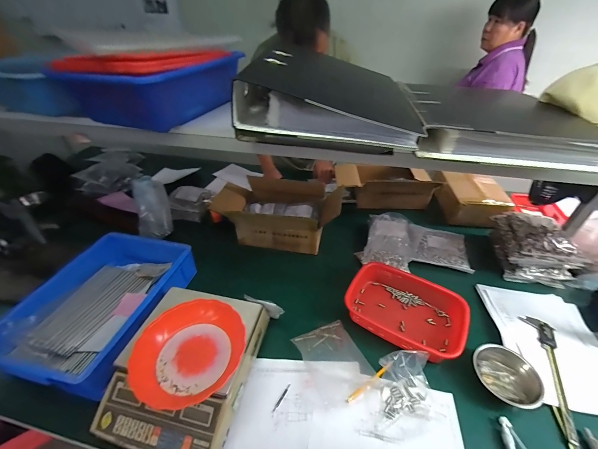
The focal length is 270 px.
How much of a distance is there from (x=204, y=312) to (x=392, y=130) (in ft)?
1.699

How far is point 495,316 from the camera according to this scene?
70.6cm

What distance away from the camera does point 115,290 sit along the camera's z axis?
0.707 m

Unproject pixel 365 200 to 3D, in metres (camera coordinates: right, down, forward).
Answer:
(0.266, -0.094, 1.061)

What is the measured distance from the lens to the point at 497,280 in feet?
2.655

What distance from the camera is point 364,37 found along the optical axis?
5.115ft

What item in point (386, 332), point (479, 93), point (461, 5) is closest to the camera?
point (386, 332)

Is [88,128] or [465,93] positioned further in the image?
[465,93]

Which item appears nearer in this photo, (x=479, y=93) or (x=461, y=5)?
(x=479, y=93)

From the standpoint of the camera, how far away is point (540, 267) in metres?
0.762

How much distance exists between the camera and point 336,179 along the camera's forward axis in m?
1.134

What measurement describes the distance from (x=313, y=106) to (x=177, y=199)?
802 mm

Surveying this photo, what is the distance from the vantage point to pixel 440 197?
110.1 cm

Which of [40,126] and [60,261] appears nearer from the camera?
[40,126]

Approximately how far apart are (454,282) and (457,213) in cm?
29.3

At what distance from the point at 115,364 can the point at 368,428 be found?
51.3 centimetres

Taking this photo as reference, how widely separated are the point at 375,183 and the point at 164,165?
3.081 ft

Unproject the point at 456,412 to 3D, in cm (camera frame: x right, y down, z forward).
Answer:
(32.4, 38.8, 55.1)

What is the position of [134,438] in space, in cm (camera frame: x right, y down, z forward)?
(-29.4, 38.3, 47.8)

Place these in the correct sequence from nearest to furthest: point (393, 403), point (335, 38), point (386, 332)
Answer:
point (393, 403) < point (386, 332) < point (335, 38)

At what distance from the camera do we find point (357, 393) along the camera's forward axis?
582mm

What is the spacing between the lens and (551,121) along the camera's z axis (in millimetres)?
521

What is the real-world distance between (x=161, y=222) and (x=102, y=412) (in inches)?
21.85
